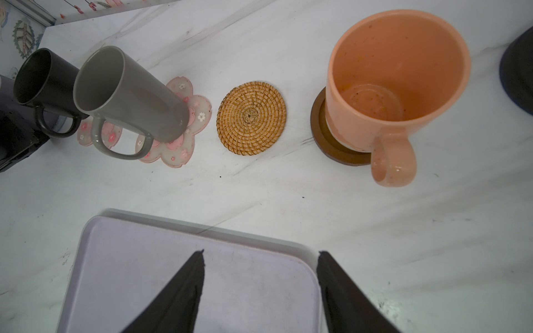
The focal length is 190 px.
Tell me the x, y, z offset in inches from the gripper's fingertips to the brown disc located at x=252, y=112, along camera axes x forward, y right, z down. (7.0, -0.5, -4.5)
